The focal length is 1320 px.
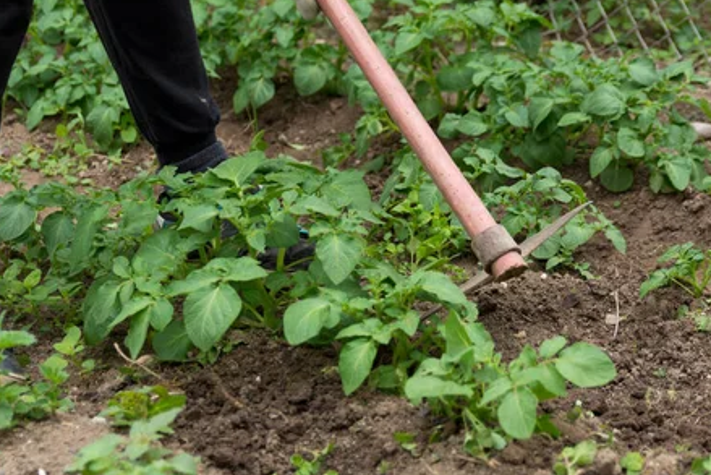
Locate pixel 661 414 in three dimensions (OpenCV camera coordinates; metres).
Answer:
(0.63, 0.36, 2.68)

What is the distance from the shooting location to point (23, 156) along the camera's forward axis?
4.22 meters

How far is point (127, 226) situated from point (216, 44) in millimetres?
1629

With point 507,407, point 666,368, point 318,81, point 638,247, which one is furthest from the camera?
point 318,81

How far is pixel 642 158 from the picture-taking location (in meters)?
3.71

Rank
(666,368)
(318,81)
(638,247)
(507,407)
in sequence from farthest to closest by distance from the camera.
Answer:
(318,81), (638,247), (666,368), (507,407)

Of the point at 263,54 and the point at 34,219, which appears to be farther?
the point at 263,54

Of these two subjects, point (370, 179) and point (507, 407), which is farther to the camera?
point (370, 179)

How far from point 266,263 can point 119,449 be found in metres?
0.75

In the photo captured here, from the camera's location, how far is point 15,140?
14.4 feet

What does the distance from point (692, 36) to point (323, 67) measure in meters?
1.49

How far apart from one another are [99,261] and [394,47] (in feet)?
4.34

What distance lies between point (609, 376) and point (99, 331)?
113cm

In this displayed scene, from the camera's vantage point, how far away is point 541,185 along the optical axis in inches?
132

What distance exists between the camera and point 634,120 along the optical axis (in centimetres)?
368

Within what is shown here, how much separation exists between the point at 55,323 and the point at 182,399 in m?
0.69

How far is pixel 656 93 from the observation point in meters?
3.77

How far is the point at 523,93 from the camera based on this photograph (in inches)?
149

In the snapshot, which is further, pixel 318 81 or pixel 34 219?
pixel 318 81

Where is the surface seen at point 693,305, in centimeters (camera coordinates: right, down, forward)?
(80, 16, 311)

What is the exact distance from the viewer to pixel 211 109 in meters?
3.24

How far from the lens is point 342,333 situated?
2.56 metres

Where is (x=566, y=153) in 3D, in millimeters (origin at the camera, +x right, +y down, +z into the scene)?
(605, -242, 3775)
